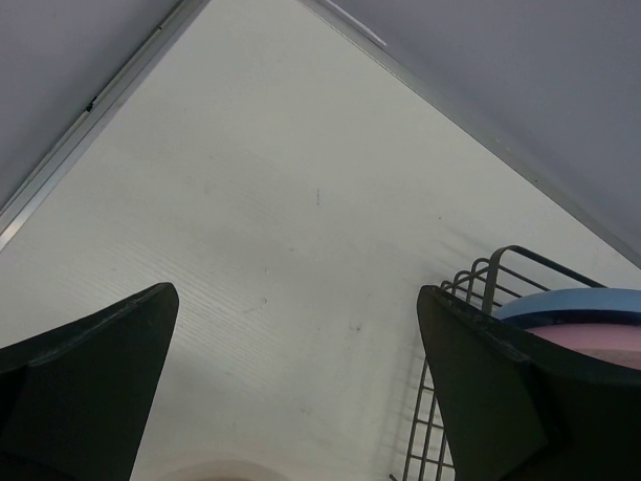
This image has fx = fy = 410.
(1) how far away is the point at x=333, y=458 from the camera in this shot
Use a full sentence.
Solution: The distance from the camera to the point at x=333, y=458 is 354 millimeters.
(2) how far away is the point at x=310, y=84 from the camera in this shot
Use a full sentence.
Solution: The distance from the camera to the point at x=310, y=84 is 434 millimeters.
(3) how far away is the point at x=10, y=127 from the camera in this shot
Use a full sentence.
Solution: The distance from the camera to the point at x=10, y=127 is 303 millimeters.
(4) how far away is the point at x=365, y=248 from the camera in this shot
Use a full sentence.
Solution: The distance from the camera to the point at x=365, y=248 is 414 millimeters.
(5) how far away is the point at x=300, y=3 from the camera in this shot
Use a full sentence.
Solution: The distance from the camera to the point at x=300, y=3 is 455 millimeters.
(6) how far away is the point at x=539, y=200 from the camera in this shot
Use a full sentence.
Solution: The distance from the camera to the point at x=539, y=200 is 530 millimeters.
